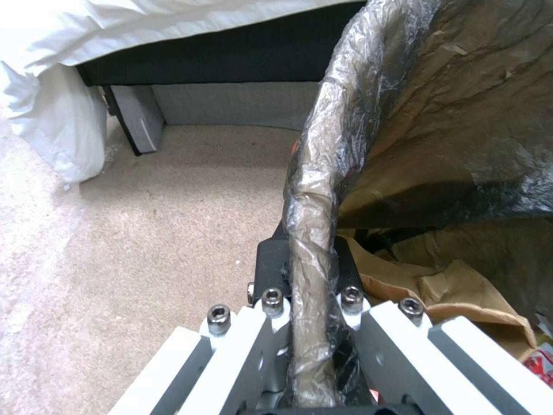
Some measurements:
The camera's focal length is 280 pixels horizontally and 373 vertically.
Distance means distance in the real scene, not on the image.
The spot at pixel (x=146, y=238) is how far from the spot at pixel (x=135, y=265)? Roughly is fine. 0.06 metres
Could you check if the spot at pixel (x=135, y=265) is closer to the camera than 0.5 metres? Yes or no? No
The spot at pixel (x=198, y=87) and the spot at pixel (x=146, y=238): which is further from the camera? The spot at pixel (x=198, y=87)
